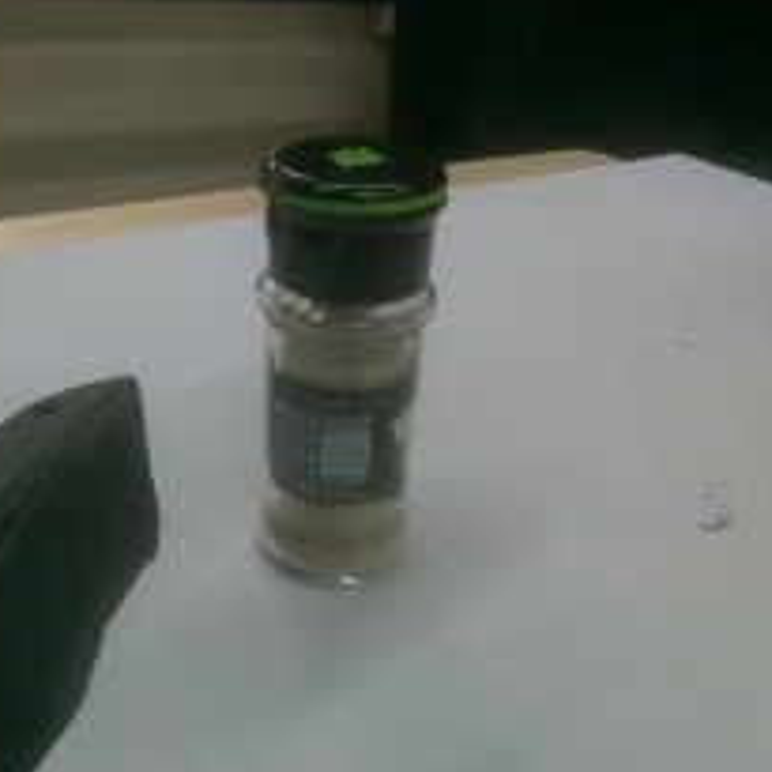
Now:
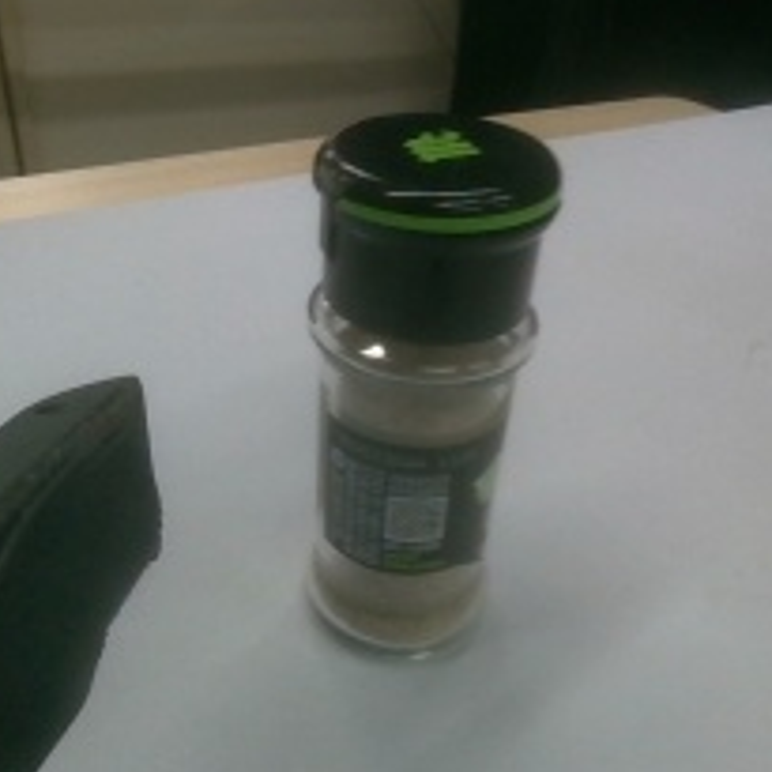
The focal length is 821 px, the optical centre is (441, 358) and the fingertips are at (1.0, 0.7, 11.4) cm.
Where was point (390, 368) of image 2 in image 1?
[322, 326]
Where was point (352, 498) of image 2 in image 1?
[293, 440]
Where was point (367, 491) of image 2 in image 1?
[305, 431]
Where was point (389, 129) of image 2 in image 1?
[317, 146]
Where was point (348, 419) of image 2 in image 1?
[289, 371]
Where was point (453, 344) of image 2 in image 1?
[371, 304]
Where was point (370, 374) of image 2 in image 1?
[307, 332]
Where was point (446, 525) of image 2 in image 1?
[370, 460]
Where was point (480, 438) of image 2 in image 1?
[395, 386]
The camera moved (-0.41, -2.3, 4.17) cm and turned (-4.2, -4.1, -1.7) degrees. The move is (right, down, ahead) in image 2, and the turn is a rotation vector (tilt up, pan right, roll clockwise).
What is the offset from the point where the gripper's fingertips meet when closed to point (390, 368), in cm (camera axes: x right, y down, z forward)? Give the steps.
Same point in image 1: (322, 326)
Lens distortion: small
Without the rotation = (322, 326) rotated by (4.2, 4.1, 1.7) degrees = (383, 263)
Shift in y = 263 - 368 = -105 px
Pixels from centre = 263 - 358 = -95 px
Depth = (focal length * move down - pixels from centre * move ahead) / shift = (821 * (-2.3) - (-95) * 4.17) / (-105) = (-1888.3 - (-396.15)) / (-105) = -1492.15 / (-105) = 14.2 cm
Right of the camera = (x - centre x) * depth / focal length = (390 - 441) * 14.2 / 821 = -0.9 cm
Down from the camera = (y - centre y) * depth / focal length = (368 - 358) * 14.2 / 821 = 0.2 cm
From the fingertips = (right, down, depth) - fingertips = (-0.9, 0.2, 14.2) - (1.0, 0.7, 11.4) = (-1.9, -0.5, 2.8) cm
If I closed now, would that point be between the fingertips? no
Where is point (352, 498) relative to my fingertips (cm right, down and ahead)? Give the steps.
Same point in image 1: (293, 440)
Lens distortion: small
Without the rotation = (293, 440) rotated by (4.2, 4.1, 1.7) degrees = (352, 376)
Shift in y = 376 - 498 = -122 px
Pixels from centre = 376 - 358 = 18 px
Depth = (focal length * move down - pixels from centre * move ahead) / shift = (821 * (-2.3) - 18 * 4.17) / (-122) = (-1888.3 - 75.06) / (-122) = -1963.36 / (-122) = 16.1 cm
Right of the camera = (x - centre x) * depth / focal length = (352 - 441) * 16.1 / 821 = -1.7 cm
Down from the camera = (y - centre y) * depth / focal length = (498 - 358) * 16.1 / 821 = 2.7 cm
From the fingertips = (right, down, depth) - fingertips = (-1.7, 2.7, 16.1) - (1.0, 0.7, 11.4) = (-2.7, 2.0, 4.7) cm
If I closed now, would that point be between the fingertips? no
